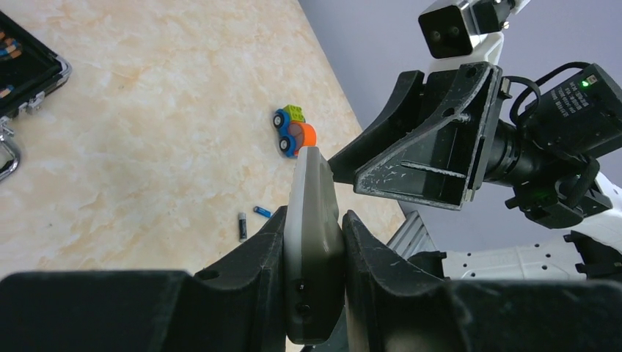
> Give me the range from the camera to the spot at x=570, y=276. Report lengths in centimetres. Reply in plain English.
That's 44.9 cm.
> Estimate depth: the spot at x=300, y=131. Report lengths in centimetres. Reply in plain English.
Estimated at 56.9 cm.
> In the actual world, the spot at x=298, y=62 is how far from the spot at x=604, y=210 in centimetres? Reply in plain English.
Around 61.2 cm.
